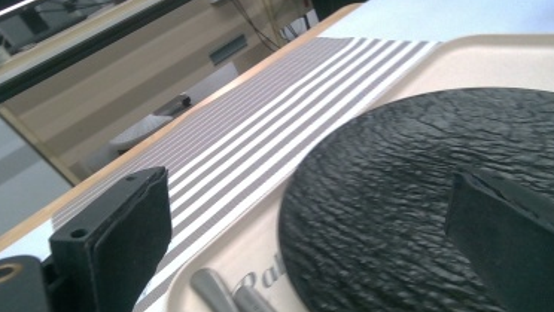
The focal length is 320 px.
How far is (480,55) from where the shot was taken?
12.44 inches

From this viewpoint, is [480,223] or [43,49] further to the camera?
[43,49]

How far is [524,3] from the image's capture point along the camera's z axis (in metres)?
0.371

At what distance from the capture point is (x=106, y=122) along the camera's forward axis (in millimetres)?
1321

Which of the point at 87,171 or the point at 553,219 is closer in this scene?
the point at 553,219

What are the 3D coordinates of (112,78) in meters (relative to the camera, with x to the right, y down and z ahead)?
(-0.660, -0.314, 1.282)

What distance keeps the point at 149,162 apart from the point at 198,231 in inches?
6.51

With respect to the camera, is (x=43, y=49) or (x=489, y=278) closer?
(x=489, y=278)

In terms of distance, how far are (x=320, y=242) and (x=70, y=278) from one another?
0.480 feet

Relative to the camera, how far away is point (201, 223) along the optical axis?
272 millimetres

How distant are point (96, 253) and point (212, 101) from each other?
44.4cm

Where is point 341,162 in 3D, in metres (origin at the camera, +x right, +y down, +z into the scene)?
(0.047, 0.005, 0.237)

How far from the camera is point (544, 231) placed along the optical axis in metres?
0.063

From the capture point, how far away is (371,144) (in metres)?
0.242

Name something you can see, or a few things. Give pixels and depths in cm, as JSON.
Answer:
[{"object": "cutlery", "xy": [233, 308], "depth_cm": 19.2}, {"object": "plate", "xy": [419, 168], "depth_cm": 21.2}]

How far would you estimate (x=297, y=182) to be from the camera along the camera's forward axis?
231 mm

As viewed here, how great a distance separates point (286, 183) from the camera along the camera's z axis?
0.259m

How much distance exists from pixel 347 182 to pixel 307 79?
0.741 feet
